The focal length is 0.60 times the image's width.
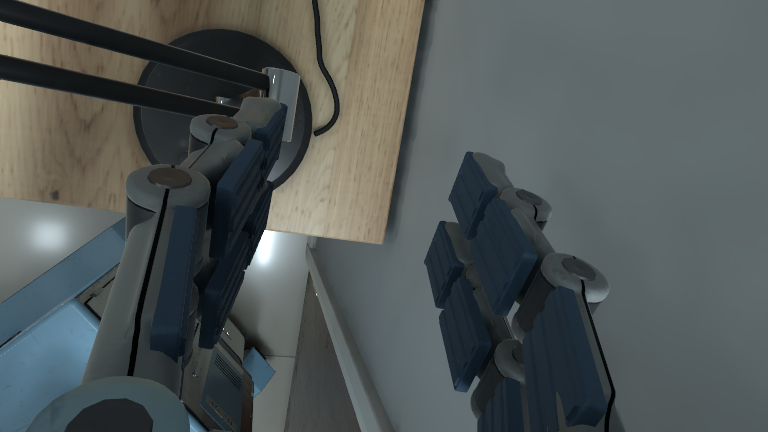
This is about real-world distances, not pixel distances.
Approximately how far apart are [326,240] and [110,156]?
62.7 cm

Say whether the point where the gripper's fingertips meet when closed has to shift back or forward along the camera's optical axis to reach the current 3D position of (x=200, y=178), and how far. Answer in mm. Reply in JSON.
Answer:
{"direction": "back", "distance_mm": 55}

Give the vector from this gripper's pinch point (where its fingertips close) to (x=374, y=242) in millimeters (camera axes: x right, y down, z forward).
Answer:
(-4, 30, 386)

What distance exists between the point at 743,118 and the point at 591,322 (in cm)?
12.2

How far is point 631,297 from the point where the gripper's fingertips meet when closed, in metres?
0.12

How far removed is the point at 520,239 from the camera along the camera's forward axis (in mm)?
111

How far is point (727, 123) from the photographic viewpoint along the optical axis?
165 mm

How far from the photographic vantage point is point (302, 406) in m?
1.08

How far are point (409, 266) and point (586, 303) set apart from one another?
38.5 cm

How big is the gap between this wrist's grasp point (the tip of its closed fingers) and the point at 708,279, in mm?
124

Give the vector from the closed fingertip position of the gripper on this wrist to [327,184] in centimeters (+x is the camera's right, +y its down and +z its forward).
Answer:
(-5.5, -3.5, 36.3)

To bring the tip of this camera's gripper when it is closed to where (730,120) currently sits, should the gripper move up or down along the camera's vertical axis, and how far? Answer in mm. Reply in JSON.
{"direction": "up", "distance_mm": 34}

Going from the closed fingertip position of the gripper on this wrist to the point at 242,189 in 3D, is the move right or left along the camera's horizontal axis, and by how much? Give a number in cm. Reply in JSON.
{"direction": "left", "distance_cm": 2.3}

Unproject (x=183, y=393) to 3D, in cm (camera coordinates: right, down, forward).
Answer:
(-31.8, 28.1, 74.4)

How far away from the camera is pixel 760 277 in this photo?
0.15 metres

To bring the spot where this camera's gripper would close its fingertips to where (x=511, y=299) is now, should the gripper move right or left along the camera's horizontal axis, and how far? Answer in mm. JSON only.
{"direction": "right", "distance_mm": 37}

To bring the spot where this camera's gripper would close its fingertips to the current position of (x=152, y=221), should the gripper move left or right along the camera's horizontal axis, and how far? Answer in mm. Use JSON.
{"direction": "left", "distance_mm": 34}

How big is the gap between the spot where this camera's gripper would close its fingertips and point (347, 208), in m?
0.37

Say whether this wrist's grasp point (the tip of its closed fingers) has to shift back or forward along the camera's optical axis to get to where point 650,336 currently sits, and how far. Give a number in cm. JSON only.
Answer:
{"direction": "forward", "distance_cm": 3.6}

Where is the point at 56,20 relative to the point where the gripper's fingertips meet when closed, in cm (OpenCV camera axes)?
(-10.2, -6.5, 0.8)
